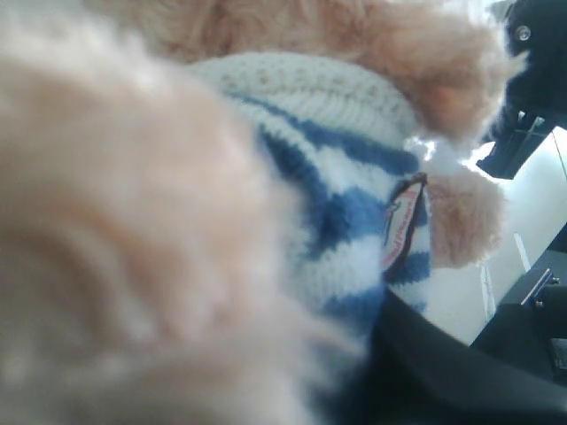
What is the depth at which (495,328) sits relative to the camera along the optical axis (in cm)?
45.5
